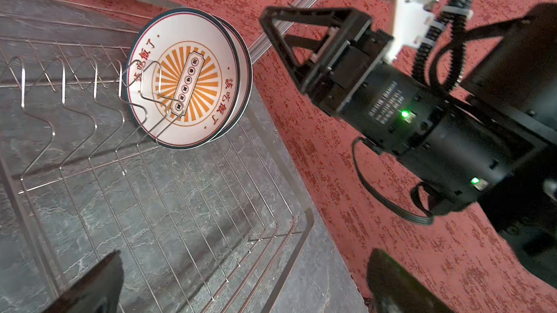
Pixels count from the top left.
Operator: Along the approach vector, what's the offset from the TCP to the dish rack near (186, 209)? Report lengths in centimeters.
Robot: 21.2 cm
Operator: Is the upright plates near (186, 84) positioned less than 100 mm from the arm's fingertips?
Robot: no
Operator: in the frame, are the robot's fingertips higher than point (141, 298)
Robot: yes
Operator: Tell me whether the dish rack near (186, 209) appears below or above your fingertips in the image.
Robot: above
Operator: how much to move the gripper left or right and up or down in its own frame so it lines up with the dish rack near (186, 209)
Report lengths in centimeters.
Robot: 8.3 cm left and 18.1 cm down
